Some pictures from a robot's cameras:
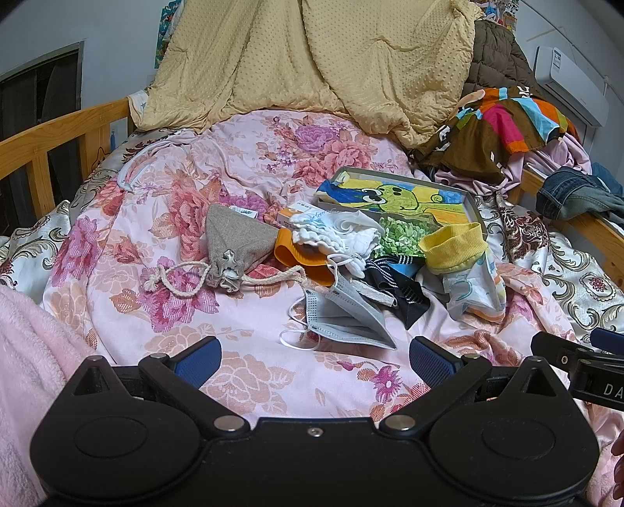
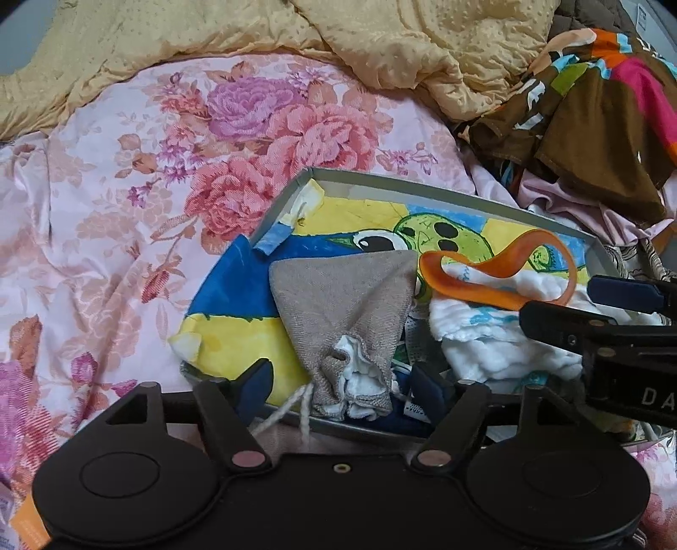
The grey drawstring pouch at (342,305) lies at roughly 7.4 inches from the camera.
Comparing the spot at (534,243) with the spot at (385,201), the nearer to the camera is the spot at (534,243).
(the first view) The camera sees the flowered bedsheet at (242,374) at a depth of 8.6 inches.
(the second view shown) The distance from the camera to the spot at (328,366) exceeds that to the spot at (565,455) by 3.5 inches.
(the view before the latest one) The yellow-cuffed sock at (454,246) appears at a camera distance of 13.5 inches.
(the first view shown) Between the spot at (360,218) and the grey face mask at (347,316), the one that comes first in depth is the grey face mask at (347,316).
